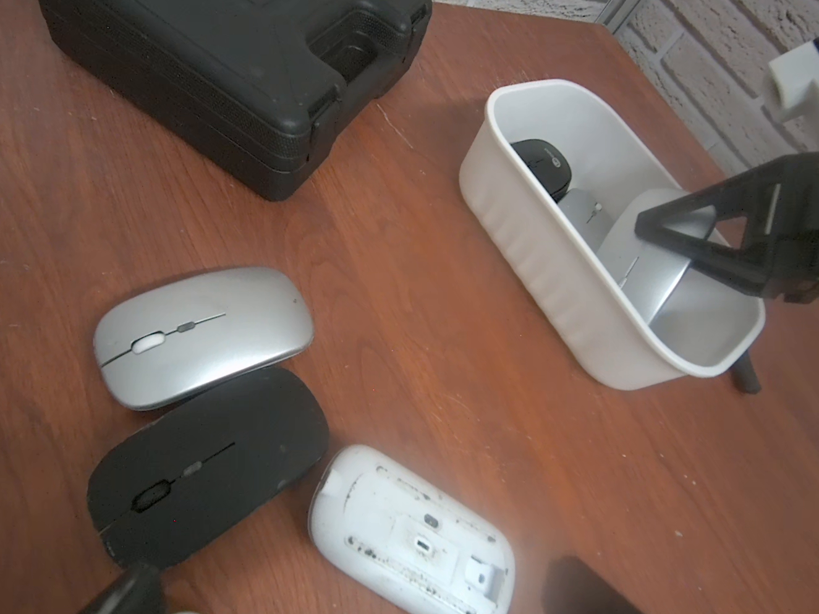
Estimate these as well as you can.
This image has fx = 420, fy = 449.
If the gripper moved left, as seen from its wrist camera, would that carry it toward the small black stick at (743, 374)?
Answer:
No
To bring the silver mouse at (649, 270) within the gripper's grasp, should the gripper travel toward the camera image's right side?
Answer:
Yes
